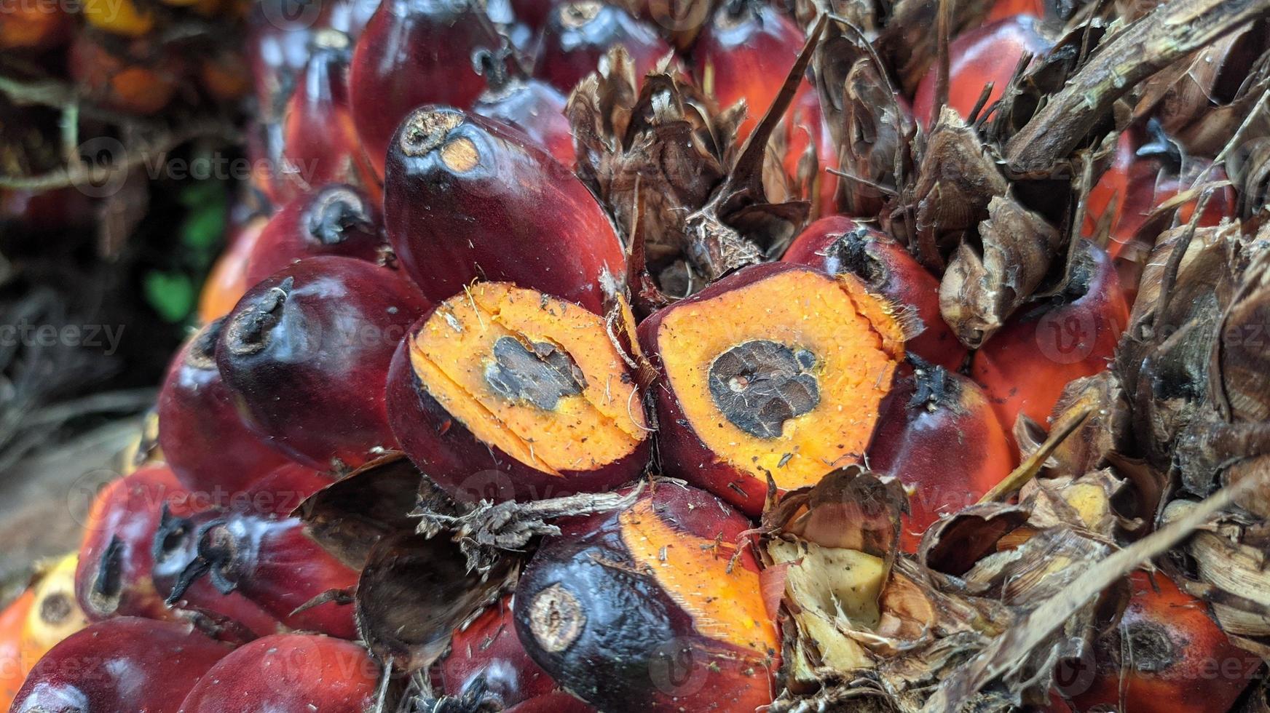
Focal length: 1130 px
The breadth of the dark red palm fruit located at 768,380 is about 31 mm.
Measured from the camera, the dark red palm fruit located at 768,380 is 131 mm away.
